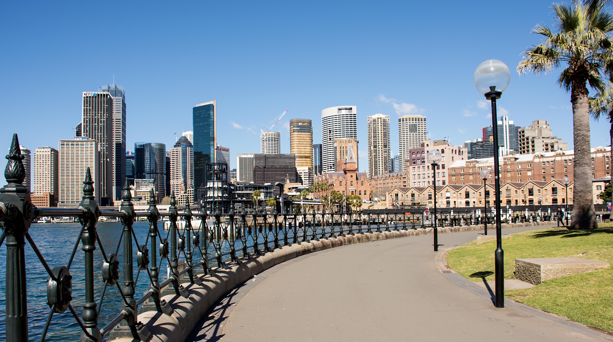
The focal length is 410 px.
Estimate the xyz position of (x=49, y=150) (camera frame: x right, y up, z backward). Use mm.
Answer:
(-46986, 3798, -75500)

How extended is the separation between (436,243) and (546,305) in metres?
10.7

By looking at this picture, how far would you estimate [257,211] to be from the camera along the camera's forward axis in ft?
49.4

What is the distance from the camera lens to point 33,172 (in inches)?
2324

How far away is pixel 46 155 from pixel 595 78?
81430 millimetres

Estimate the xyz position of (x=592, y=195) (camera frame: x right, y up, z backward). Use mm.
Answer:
(13549, -1154, -19594)

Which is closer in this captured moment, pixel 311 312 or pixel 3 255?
pixel 311 312

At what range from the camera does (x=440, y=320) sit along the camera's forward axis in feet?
22.3

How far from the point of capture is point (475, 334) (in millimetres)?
6055

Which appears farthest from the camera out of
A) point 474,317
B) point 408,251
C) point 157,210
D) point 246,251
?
point 408,251

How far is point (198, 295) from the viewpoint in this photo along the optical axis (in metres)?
6.87

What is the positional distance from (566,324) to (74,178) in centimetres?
8817

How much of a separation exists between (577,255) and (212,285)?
9.89 metres

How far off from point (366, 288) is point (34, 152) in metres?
72.7

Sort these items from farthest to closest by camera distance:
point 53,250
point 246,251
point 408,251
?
point 53,250 → point 408,251 → point 246,251

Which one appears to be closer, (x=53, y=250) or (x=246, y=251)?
(x=246, y=251)

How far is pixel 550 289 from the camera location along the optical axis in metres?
8.00

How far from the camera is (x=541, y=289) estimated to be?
819 cm

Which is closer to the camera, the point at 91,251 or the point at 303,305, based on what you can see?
the point at 91,251

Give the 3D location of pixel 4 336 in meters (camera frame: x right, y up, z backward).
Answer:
(-6.15, -3.38, -8.43)

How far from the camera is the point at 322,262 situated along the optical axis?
1363cm

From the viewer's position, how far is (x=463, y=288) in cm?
946

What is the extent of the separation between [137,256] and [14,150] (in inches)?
101
